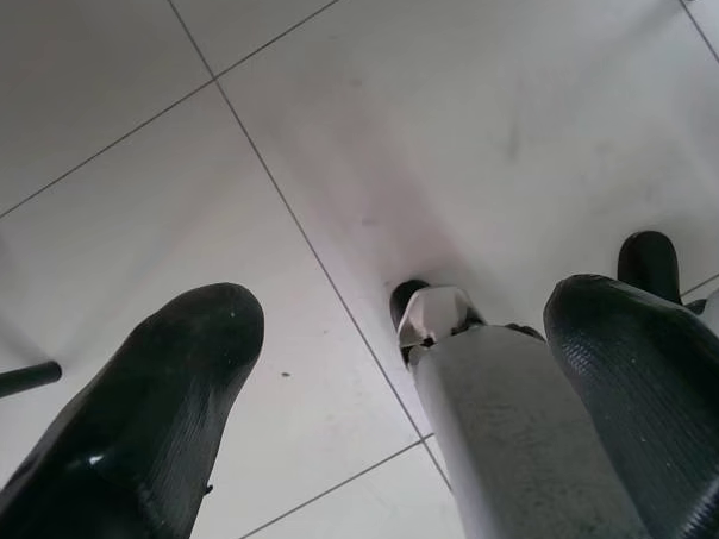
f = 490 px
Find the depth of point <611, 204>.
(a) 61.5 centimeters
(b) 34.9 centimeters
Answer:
(a) 61.5 centimeters
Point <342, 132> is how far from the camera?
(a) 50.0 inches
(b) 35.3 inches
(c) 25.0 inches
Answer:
(c) 25.0 inches
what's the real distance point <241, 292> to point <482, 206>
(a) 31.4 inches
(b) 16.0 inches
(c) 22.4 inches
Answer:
(c) 22.4 inches
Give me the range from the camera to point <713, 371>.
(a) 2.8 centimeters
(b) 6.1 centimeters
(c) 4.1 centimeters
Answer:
(b) 6.1 centimeters
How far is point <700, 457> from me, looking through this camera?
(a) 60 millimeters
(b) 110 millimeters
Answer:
(a) 60 millimeters
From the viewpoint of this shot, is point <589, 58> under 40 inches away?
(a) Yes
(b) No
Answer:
(a) Yes
